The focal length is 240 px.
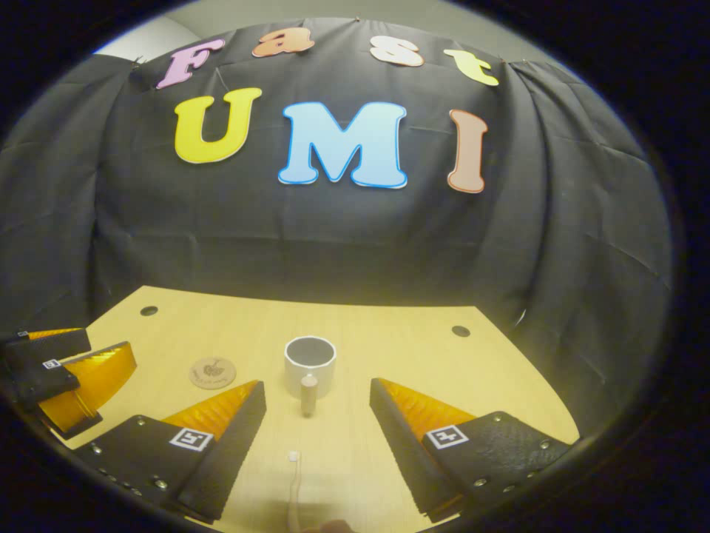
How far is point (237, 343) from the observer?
1.455 feet

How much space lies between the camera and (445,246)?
0.70 metres

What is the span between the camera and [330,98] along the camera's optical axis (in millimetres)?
544

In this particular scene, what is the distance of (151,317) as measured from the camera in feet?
1.43

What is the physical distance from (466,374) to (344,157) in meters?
0.69

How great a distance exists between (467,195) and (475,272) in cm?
28.8

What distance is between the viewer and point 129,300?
462 millimetres

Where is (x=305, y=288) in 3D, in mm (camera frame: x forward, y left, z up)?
(713, 151, -76)

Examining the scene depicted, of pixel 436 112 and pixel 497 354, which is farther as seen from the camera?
pixel 436 112

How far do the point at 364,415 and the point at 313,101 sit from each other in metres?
0.88

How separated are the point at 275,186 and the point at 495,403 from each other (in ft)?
2.68

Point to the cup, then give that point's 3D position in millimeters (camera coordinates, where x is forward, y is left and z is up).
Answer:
(309, 360), at (386, 76, -189)

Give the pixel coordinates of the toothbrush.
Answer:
(293, 484)

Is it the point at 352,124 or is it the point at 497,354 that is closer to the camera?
the point at 497,354

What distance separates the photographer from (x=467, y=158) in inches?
23.85

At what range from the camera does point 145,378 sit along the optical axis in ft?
0.85

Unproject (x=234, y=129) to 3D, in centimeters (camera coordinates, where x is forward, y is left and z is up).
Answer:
(55.1, 34.9, 49.0)

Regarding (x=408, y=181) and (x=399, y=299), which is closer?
(x=408, y=181)

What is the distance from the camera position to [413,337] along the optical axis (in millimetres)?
562
